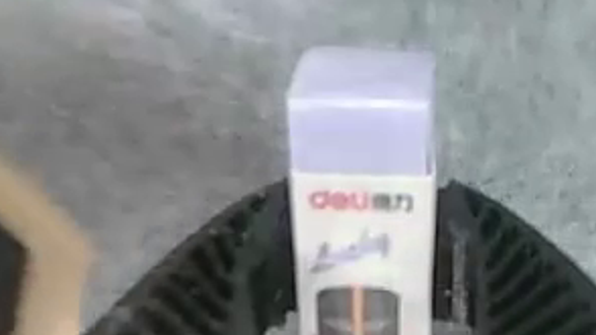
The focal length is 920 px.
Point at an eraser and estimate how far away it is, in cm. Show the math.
Pixel: (361, 108)
Opposite edges: (296, 276), (430, 276)
Apparent span = 430 - 296 = 134 px
Physical span: about 1.8 cm
Depth = focal length * physical span / apparent span = 920 * 1.8 / 134 = 12.4 cm
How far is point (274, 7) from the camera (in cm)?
15.8
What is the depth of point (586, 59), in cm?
15.5
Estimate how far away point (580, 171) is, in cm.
15.9
